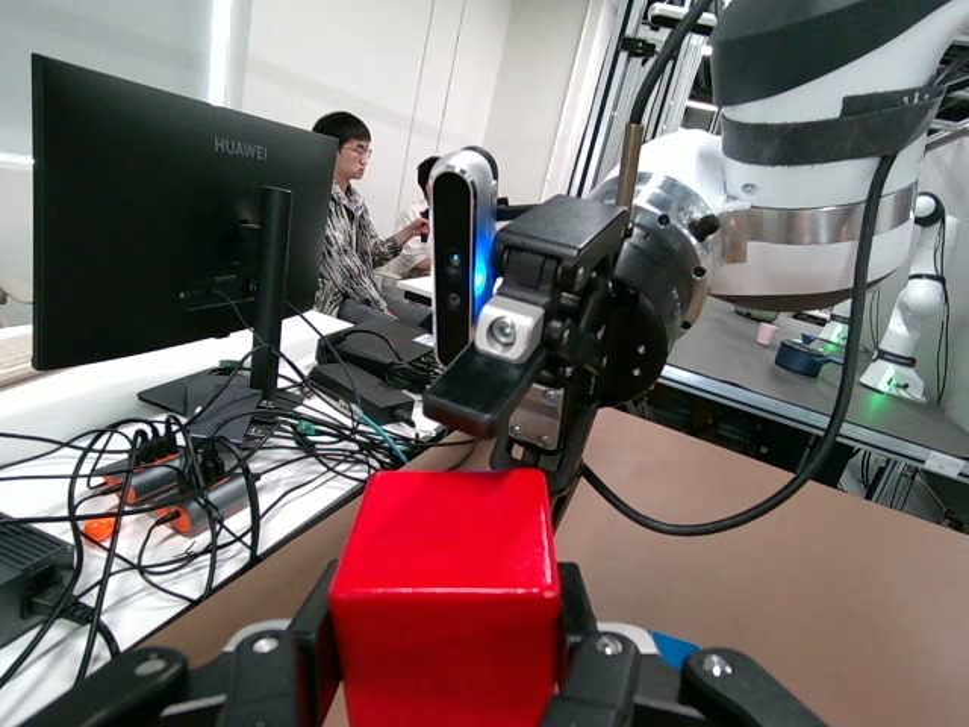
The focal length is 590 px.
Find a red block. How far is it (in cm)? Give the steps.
Pixel: (445, 597)
Edges: (330, 598), (559, 598)
Apparent span = 559 - 330 = 229 px
True span ~ 4.8 cm
Distance from the camera = focal length * true span / apparent span = 590 * 4.8 / 229 = 12.4 cm
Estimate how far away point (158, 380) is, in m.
0.908
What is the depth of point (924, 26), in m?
0.227
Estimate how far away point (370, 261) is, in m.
2.619
